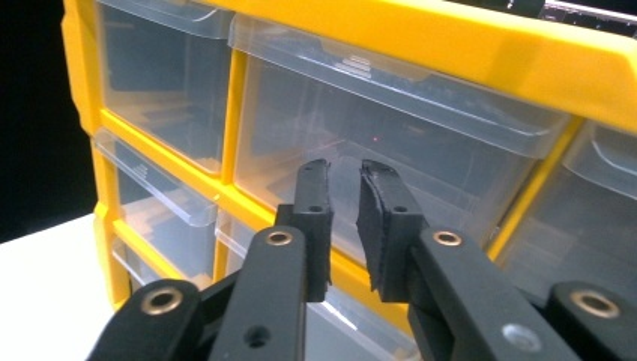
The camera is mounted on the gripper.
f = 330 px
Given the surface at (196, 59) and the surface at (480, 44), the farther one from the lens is the surface at (196, 59).
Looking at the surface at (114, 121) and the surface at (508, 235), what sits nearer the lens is the surface at (508, 235).
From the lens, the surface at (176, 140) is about 0.186 meters away.
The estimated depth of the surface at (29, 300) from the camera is 0.315 meters.
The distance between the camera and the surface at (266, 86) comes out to 0.142 meters.
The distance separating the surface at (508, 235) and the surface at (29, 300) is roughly 0.413 meters.
